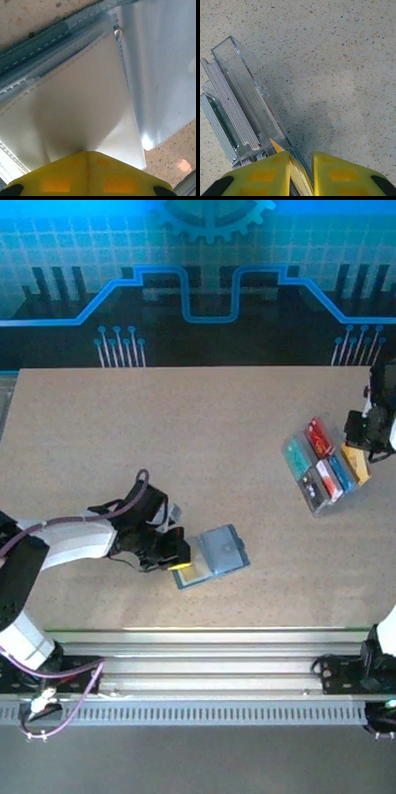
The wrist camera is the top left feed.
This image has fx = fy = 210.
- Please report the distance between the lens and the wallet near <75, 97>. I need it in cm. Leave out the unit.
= 8.1
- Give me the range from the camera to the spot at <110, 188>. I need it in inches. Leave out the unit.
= 2.6
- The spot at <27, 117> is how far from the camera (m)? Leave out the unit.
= 0.071
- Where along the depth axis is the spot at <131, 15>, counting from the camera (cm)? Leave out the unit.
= 8.7
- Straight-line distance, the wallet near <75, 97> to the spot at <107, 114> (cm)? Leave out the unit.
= 2.1
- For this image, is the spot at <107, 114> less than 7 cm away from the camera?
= No
